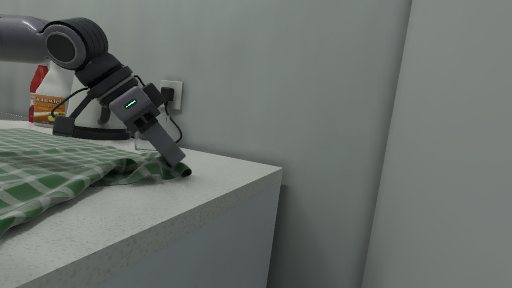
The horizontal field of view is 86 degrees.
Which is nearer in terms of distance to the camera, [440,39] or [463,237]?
[463,237]

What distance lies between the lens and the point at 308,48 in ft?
2.22

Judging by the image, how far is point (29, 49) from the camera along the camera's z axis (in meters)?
0.35

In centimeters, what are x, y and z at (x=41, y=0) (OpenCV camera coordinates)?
(-82.0, -54.9, 104.5)

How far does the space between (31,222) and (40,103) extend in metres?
0.78

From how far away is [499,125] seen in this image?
10.7 centimetres

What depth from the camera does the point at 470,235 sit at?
0.12m

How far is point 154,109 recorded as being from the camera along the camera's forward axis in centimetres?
39.1

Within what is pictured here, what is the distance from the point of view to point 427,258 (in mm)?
171

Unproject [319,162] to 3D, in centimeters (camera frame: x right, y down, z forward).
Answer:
(15.8, 4.6, 68.0)

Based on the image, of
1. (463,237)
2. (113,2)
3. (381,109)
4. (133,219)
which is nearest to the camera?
(463,237)

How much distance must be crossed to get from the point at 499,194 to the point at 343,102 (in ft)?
1.90

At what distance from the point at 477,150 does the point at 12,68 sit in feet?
5.03

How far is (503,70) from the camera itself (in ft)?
0.37

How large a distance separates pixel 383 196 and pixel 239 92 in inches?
17.52

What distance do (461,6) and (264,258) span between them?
0.61 metres

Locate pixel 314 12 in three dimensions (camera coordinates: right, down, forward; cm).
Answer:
(14.3, -32.1, 66.8)

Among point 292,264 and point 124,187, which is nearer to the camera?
point 124,187

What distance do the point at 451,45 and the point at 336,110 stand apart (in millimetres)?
461

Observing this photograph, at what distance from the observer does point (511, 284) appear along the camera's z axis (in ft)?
0.27

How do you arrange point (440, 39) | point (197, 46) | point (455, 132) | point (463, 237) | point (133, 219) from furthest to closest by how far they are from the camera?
point (197, 46), point (133, 219), point (440, 39), point (455, 132), point (463, 237)

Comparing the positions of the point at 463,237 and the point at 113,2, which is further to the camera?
the point at 113,2

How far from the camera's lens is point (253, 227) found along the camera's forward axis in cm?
54.7
